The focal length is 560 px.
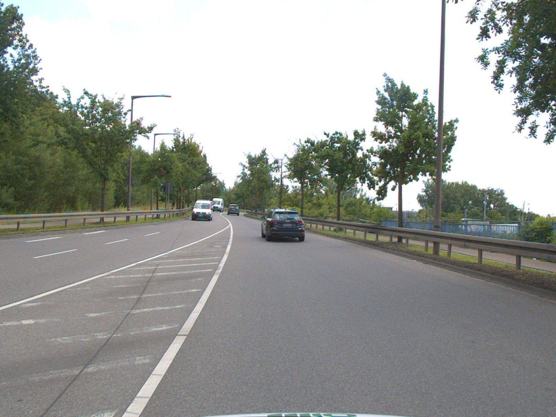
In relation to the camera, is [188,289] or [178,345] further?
[188,289]

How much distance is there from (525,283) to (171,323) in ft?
23.8

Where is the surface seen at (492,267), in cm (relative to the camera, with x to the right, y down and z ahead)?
(523, 138, 1364)

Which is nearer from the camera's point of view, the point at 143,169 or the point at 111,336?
the point at 111,336

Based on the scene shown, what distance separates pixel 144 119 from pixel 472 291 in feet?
94.8

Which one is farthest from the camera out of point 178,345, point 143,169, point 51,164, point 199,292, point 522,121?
point 143,169

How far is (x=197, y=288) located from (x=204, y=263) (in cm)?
449

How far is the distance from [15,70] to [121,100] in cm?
1149

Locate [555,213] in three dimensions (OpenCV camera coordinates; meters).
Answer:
(9.26, 0.17, 18.65)

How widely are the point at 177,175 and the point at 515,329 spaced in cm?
4231

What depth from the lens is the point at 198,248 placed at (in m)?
21.3

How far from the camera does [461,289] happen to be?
11.0 meters

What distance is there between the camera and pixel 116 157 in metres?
34.4

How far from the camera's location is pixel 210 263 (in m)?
15.5

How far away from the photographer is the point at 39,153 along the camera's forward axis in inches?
1469

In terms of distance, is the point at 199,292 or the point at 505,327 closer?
the point at 505,327

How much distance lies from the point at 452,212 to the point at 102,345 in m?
23.3

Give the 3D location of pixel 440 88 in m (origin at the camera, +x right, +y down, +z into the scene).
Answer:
(5.22, -3.66, 17.93)

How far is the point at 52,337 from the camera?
6681 millimetres

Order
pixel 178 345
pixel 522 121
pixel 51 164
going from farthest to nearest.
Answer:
pixel 51 164, pixel 522 121, pixel 178 345

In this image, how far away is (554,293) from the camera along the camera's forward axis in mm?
10100

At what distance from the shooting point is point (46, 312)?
8.25 metres

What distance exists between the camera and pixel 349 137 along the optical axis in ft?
116
